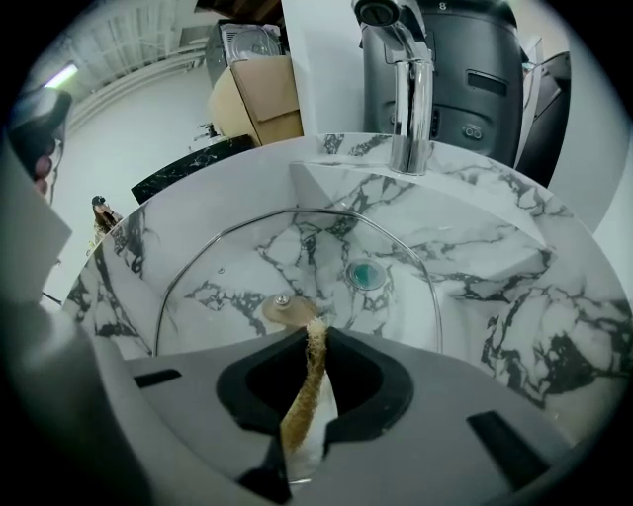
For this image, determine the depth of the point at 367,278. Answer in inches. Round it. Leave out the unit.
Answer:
8
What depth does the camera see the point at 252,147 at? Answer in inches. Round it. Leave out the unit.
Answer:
21
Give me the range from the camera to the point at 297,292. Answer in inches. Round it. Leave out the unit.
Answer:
8
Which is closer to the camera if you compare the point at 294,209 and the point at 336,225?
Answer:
point at 336,225
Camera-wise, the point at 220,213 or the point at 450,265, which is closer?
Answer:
point at 450,265
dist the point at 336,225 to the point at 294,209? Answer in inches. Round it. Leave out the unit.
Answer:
4
